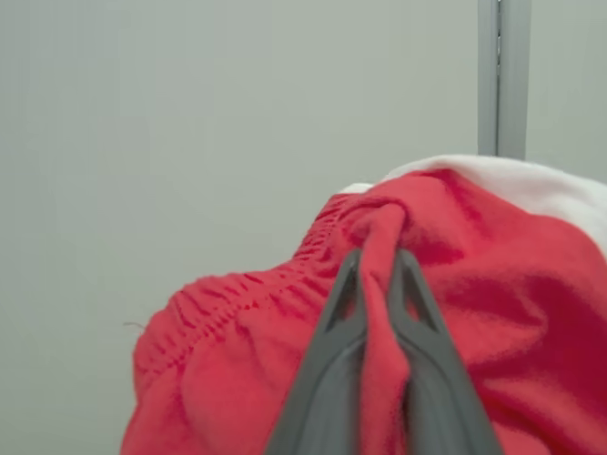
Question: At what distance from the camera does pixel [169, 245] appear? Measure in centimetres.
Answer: Approximately 59.9 centimetres.

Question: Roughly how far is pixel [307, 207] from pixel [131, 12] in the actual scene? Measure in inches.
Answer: Approximately 11.6 inches.

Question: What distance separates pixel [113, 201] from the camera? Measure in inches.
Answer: Approximately 22.9 inches.

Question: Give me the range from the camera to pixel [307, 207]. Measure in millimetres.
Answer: Approximately 601 millimetres.

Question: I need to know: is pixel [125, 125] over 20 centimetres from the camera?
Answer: Yes.

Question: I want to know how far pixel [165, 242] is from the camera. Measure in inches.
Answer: Approximately 23.5 inches.

